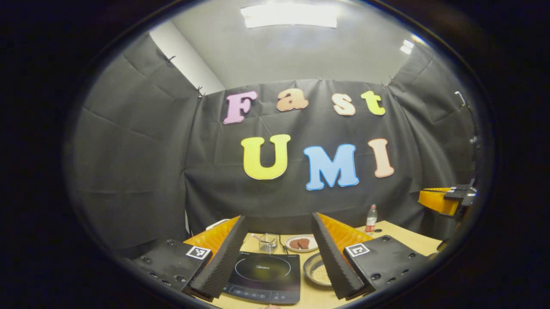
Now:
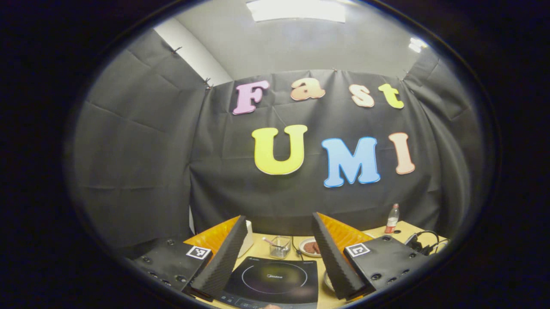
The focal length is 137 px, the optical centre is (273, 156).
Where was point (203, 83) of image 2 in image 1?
[195, 91]
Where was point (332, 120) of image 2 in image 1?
[314, 129]
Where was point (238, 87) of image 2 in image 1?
[228, 97]
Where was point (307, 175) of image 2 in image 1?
[290, 179]
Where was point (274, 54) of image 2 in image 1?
[264, 61]
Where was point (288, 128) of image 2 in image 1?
[274, 138]
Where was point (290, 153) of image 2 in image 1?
[275, 160]
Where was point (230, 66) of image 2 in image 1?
[223, 75]
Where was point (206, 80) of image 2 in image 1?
[198, 89]
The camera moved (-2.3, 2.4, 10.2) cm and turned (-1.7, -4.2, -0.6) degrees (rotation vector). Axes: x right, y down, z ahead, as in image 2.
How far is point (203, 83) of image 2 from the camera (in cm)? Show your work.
Match in image 1: (195, 91)
Lens distortion: too large to triangulate
Depth ≈ 111.3 cm
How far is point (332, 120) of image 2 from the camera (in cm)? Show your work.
Match in image 1: (314, 129)
Lens distortion: too large to triangulate
Depth ≈ 83.6 cm
